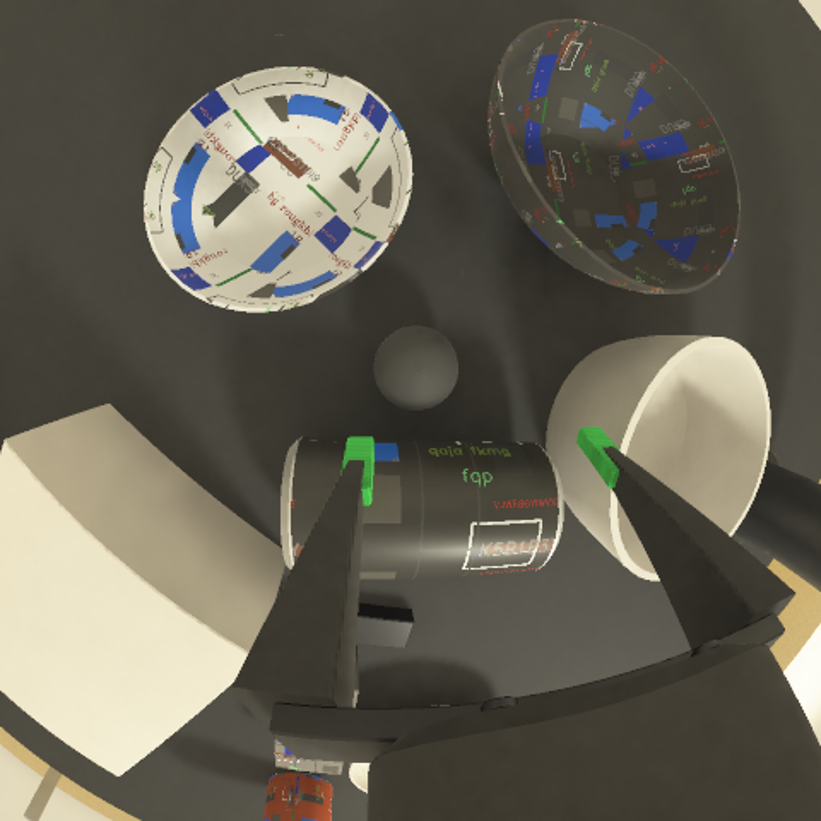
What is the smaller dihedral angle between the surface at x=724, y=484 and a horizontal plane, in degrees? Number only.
89
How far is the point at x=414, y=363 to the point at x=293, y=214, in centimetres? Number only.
10.3
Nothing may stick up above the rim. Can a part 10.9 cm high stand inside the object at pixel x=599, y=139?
nope
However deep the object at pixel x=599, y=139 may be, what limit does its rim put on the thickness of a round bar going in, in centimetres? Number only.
13.6
